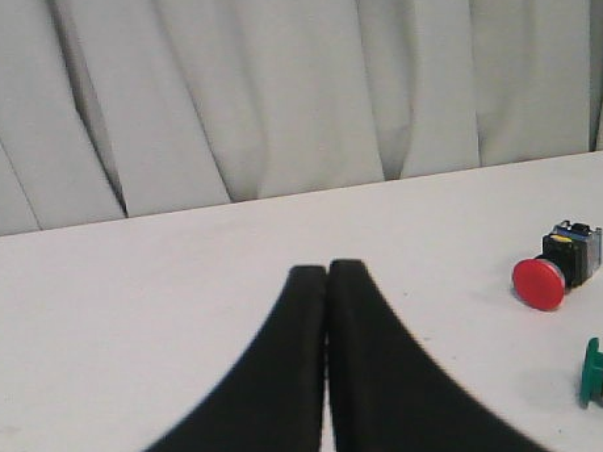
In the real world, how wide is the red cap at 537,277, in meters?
approximately 0.033 meters
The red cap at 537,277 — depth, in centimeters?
approximately 43.6 centimeters
